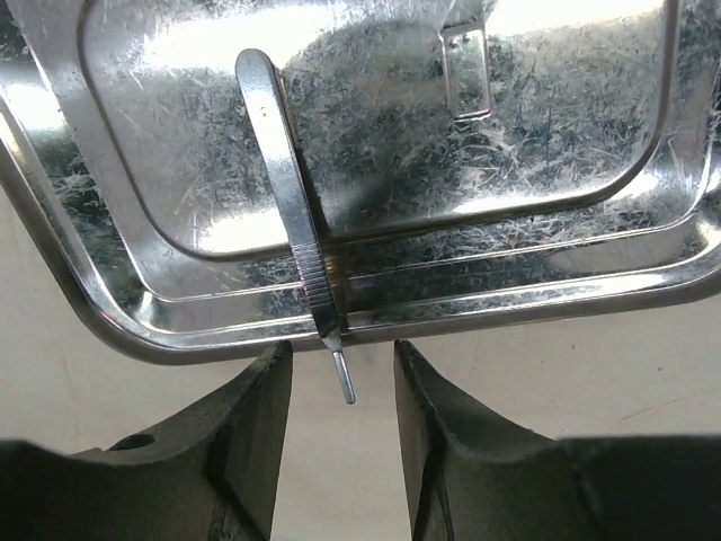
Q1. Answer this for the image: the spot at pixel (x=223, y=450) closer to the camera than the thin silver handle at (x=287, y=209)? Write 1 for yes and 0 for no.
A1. 1

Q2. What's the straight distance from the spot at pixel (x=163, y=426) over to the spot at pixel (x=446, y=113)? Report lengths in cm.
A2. Roughly 11.1 centimetres.

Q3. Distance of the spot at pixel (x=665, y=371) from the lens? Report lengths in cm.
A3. Roughly 16.8 centimetres.

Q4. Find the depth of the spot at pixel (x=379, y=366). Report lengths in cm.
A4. Roughly 18.0 centimetres.

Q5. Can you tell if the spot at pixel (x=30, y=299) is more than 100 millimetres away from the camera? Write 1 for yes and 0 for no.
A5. 1

